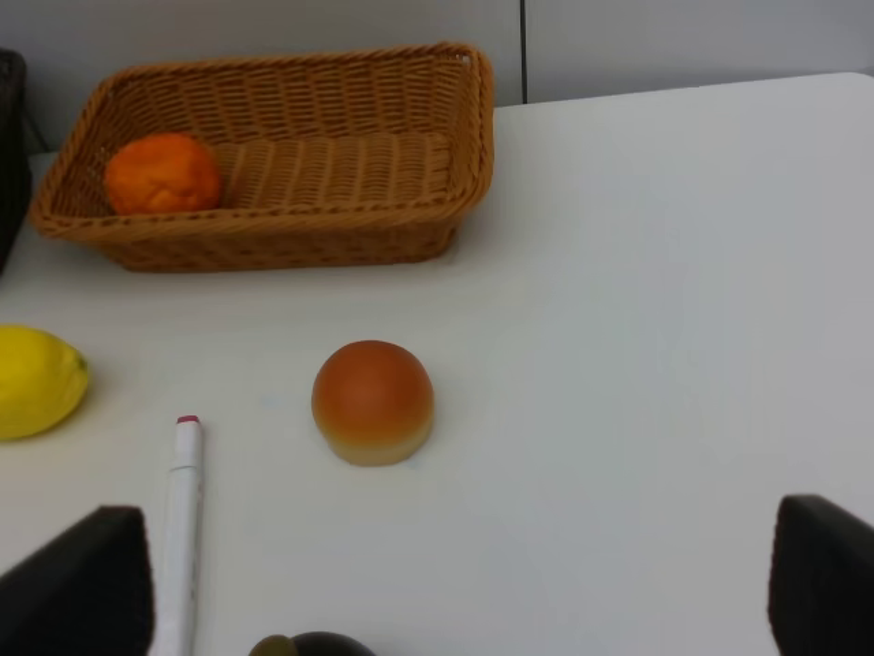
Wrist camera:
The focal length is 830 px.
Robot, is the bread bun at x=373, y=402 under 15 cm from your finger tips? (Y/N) N
